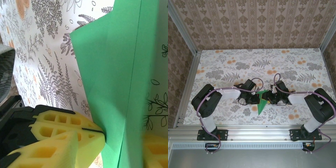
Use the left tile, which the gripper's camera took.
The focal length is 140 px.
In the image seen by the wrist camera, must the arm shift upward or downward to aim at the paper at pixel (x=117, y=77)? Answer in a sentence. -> To point straight at the paper at pixel (x=117, y=77), the robot's hand shifts in its camera picture up.
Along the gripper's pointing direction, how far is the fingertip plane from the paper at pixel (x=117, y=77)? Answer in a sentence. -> In the pointing direction, the distance still to close between the jaws and the paper at pixel (x=117, y=77) is 0.7 in.
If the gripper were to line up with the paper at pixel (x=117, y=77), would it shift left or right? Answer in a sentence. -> For alignment with the paper at pixel (x=117, y=77), the direction of travel is right.
